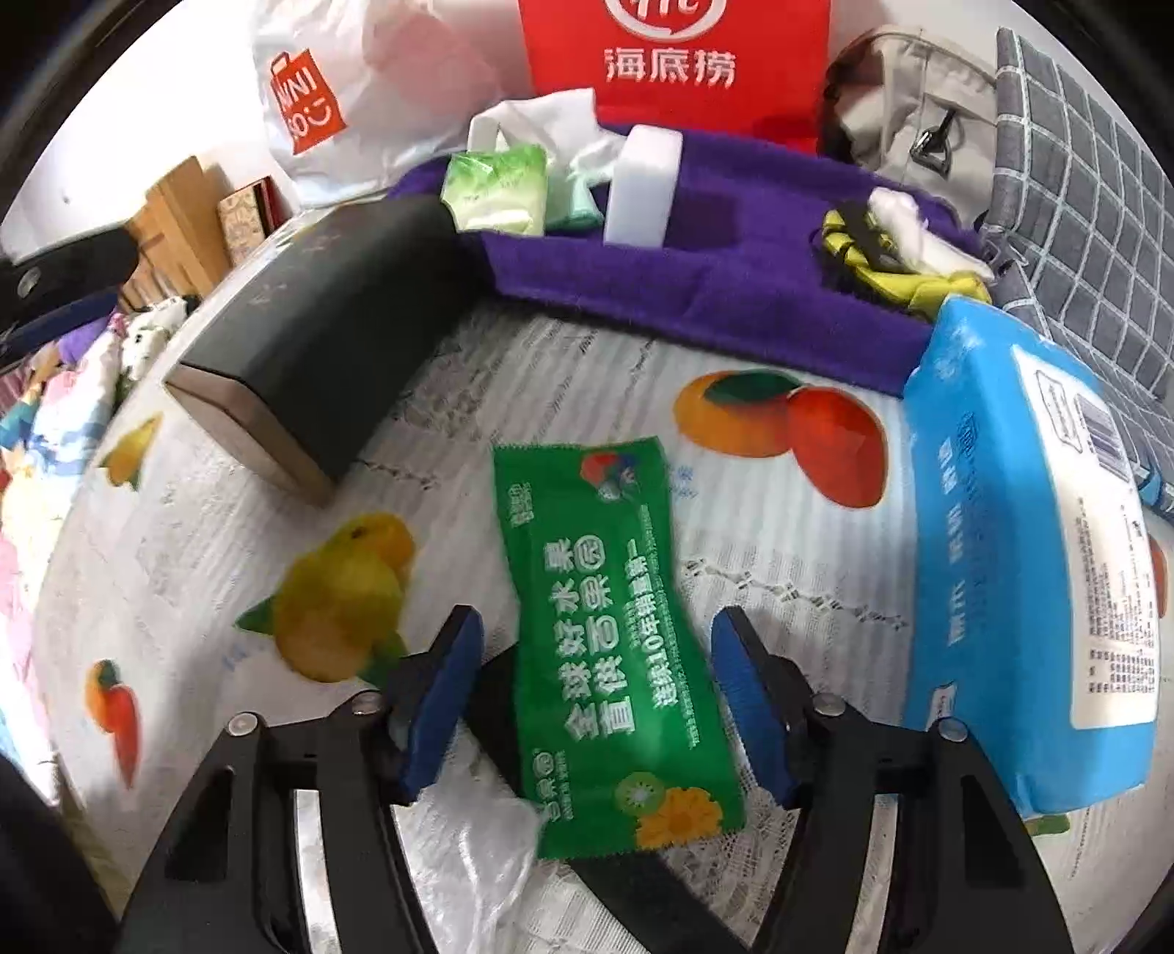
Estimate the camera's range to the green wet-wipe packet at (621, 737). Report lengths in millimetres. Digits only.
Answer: 106
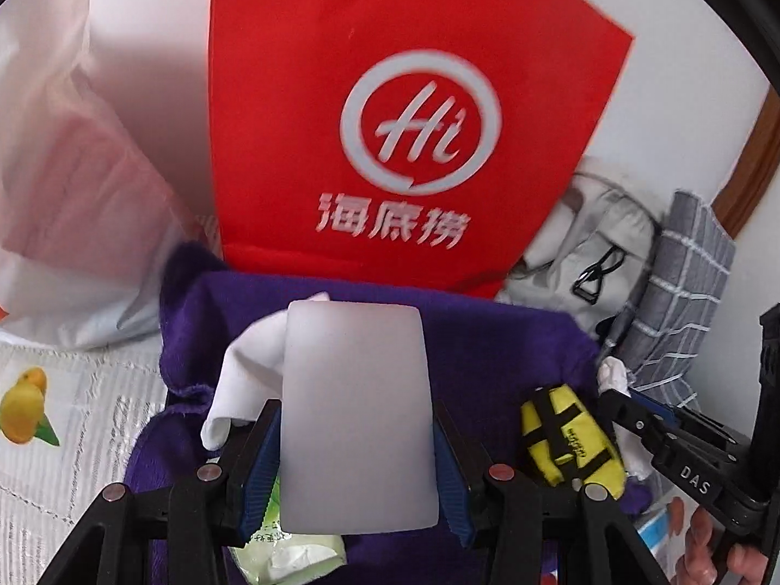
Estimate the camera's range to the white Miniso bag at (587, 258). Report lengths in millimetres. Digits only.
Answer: 245
